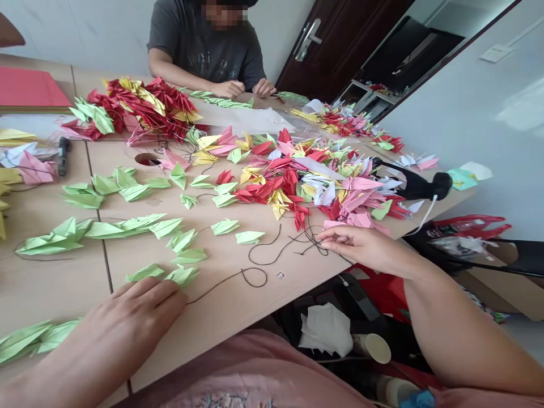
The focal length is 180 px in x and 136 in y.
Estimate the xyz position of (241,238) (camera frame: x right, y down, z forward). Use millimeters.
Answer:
(-53, 78, 302)

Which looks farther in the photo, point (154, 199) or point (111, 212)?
point (154, 199)

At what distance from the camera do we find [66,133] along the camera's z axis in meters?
0.294

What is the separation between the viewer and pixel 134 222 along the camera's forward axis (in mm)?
234

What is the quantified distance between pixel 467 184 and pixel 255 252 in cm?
114.5

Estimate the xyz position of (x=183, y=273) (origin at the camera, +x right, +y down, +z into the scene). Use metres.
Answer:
(-0.115, 0.119, 0.215)

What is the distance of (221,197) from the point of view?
343 mm

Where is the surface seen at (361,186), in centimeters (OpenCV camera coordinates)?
(20.7, -5.5, 46.3)

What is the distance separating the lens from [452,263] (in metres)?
1.128

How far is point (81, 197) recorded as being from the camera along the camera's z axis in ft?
0.737

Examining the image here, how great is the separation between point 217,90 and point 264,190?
1.957 feet

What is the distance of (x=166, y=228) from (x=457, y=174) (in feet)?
4.069

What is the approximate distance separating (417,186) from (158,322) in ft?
2.817

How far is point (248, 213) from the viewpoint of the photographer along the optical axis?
35.6 cm

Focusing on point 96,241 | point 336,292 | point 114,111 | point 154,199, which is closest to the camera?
point 96,241

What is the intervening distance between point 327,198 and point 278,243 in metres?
0.193

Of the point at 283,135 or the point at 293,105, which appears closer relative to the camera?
the point at 283,135

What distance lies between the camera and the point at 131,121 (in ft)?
1.209

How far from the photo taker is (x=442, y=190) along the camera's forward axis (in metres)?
0.600

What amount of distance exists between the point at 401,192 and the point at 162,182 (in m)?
0.789

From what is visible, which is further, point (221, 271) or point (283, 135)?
point (283, 135)

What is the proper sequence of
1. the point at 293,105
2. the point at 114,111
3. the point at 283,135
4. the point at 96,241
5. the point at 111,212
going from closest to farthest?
the point at 96,241
the point at 111,212
the point at 114,111
the point at 283,135
the point at 293,105

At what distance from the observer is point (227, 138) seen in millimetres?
423
